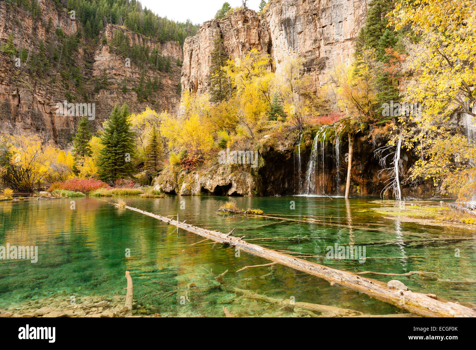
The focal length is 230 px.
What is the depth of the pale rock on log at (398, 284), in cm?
372.9
